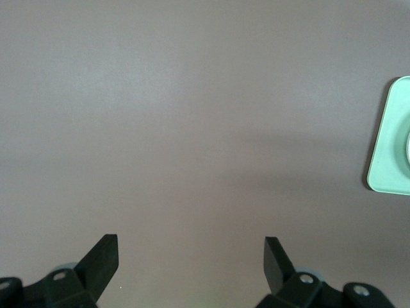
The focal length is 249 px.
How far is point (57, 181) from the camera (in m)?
0.588
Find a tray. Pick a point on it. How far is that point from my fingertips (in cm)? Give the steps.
Where the fingertips would meet: pixel (191, 250), depth: about 16.4 cm
Tray: pixel (391, 148), depth: about 57.4 cm
Forward = object depth - fingertip depth = 57.4 - 16.4 = 41.0 cm
Right of the fingertips: about 44.0 cm
Down from the fingertips: about -8.3 cm
Straight-line distance = sqrt(forward^2 + right^2 + down^2) = sqrt(41.0^2 + 44.0^2 + (-8.3)^2) = 60.7 cm
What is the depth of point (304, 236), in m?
0.619
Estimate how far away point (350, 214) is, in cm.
60.9
